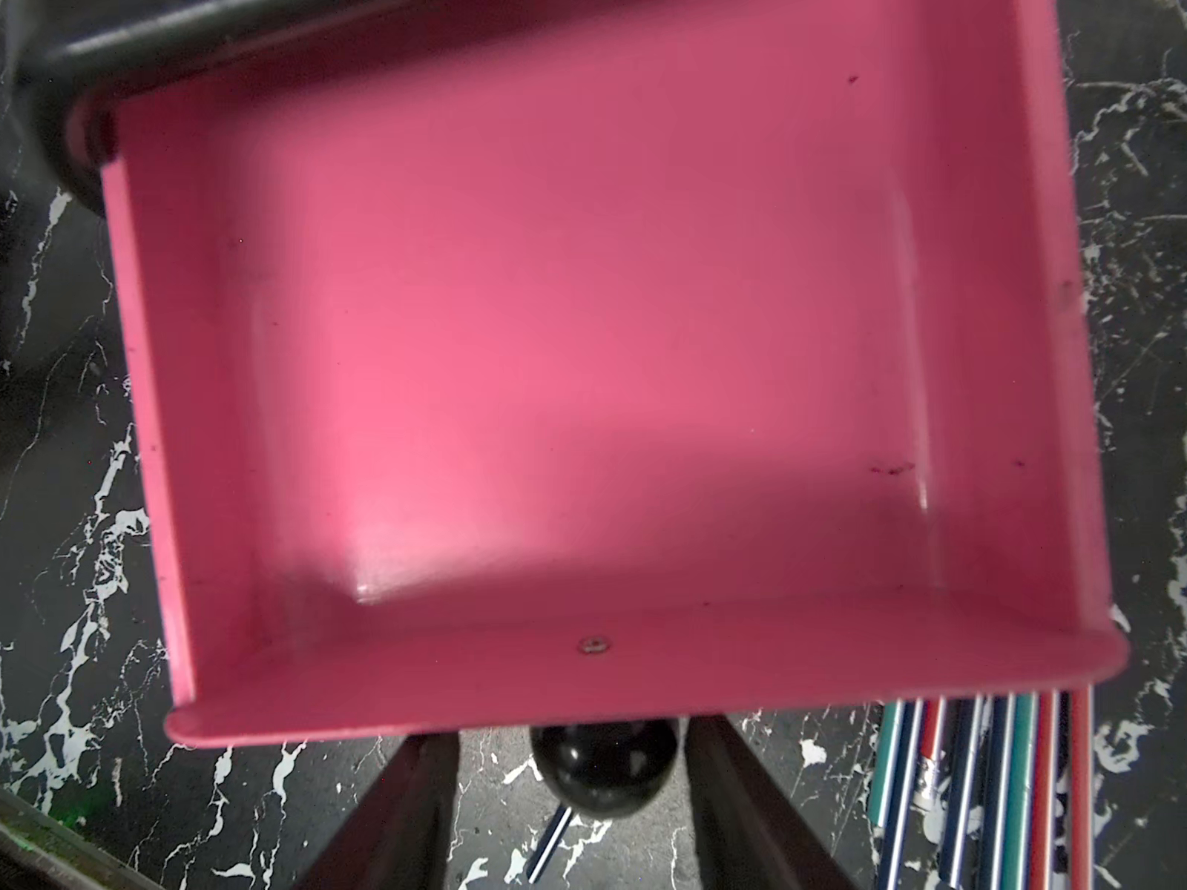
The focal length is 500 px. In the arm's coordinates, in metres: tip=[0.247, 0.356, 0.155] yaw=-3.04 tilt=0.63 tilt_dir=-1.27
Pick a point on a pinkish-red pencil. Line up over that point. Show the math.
Pinkish-red pencil: pixel (1047, 736)
Where the gripper would land: (576, 735)
Offset right in the image ≈ 0.171 m
Offset up in the image ≈ -0.039 m
Image right, in the arm's axes = (cos(yaw), sin(yaw)) = (cos(-3.04), sin(-3.04)) = (-0.995, -0.101)
Image up, in the arm's axes = (-sin(yaw), cos(yaw)) = (0.101, -0.995)
Move = offset right · image right + offset up · image up = 0.171 · (-0.995, -0.101) + (-0.039) · (0.101, -0.995) = (-0.174, 0.022) m
New position = tip + move = (0.247, 0.356) + (-0.174, 0.022) = (0.073, 0.378) m
Length of the move = √((-0.174)² + 0.022²) = 0.175 m
Already lined up (within 0.02 m)? 0.175 ≥ 0.02, so no
